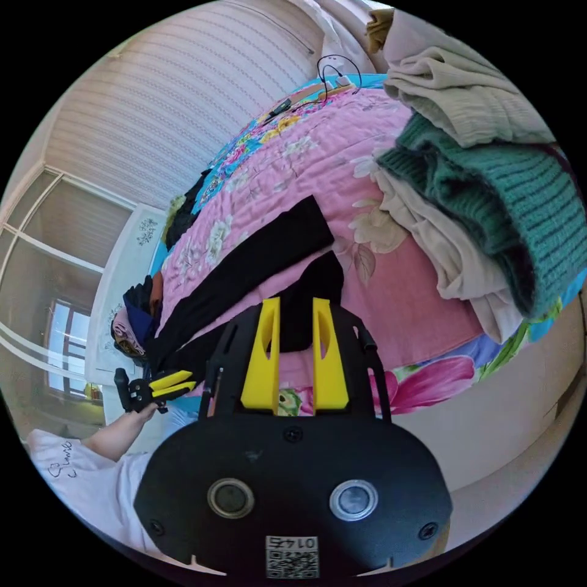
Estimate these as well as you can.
How much distance separates the camera from pixel (439, 287)?
A. 11 centimetres B. 20 centimetres C. 35 centimetres D. 62 centimetres
=> A
How much distance separates the camera from pixel (438, 349)?
A. 22 centimetres B. 13 centimetres
=> B
How much distance separates the camera from pixel (418, 251)?
A. 7 centimetres B. 2 centimetres C. 4 centimetres D. 15 centimetres
=> D
How much distance separates the camera from pixel (391, 324)?
A. 16 centimetres B. 25 centimetres
=> A
How much distance separates the camera from pixel (321, 444)?
A. 4 centimetres B. 8 centimetres
=> A
